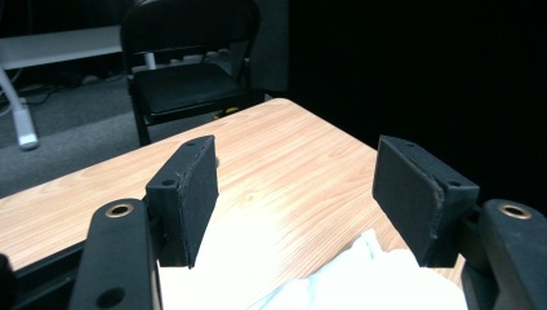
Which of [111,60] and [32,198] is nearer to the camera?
[32,198]

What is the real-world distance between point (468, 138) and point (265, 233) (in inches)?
29.17

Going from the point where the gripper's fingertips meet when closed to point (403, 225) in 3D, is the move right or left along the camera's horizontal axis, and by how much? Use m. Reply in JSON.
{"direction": "right", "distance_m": 0.029}

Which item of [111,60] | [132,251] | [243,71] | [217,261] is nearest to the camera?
[132,251]

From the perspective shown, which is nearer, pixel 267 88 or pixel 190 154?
pixel 190 154

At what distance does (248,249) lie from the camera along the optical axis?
12.23 inches

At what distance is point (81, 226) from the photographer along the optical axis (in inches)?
12.31

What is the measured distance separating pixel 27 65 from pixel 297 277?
1842 mm

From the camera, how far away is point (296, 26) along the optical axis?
1221 millimetres

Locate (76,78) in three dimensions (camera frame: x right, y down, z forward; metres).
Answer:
(-1.288, -0.503, 1.825)

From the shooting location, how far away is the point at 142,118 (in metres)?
0.981

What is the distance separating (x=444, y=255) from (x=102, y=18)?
83.87 inches

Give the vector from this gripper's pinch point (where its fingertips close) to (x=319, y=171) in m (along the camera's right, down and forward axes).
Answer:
(0.061, 0.019, 0.311)

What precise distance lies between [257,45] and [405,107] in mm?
710

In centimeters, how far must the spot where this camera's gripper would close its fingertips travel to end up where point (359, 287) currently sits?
20.3

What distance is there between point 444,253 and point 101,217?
0.285 feet

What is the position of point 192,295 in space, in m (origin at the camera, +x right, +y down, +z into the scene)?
(-0.076, 0.135, 0.268)

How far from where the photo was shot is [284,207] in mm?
362

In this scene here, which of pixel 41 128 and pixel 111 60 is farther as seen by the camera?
pixel 111 60

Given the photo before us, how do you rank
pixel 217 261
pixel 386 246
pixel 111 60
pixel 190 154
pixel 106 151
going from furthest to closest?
pixel 111 60, pixel 106 151, pixel 386 246, pixel 217 261, pixel 190 154

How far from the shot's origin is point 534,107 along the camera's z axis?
25.64 inches

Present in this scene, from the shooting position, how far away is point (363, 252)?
28.8 centimetres

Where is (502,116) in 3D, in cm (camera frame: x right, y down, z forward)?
(58.8, -9.6, 70.7)

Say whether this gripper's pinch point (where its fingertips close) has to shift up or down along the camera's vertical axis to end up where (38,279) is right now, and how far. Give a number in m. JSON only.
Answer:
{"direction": "down", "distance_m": 0.021}

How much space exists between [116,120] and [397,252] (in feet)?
5.442

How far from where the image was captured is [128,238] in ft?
0.201

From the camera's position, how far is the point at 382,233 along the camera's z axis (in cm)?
34.5
